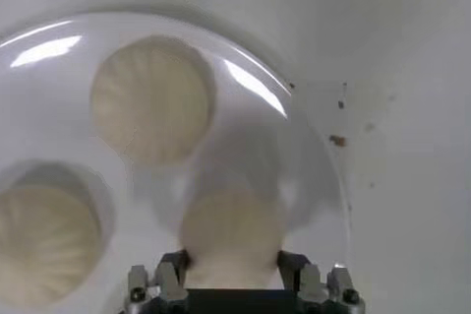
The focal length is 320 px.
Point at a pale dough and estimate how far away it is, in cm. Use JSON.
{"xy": [31, 244], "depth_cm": 18.6}
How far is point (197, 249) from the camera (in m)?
0.232
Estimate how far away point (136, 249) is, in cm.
24.0
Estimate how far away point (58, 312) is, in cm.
23.2
